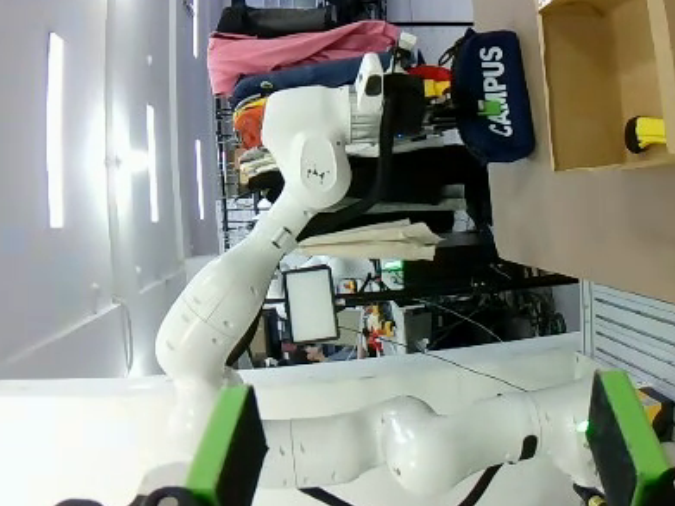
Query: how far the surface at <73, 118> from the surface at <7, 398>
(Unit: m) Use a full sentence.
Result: As the crow flies, the surface at <73, 118> to the surface at <7, 398> is 2.13 meters.
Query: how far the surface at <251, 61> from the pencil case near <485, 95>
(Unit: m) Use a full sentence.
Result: As the crow flies, the surface at <251, 61> to the pencil case near <485, 95> is 1.43 meters.
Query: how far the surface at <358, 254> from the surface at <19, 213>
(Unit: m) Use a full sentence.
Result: As the crow flies, the surface at <358, 254> to the surface at <19, 213> is 1.76 meters.
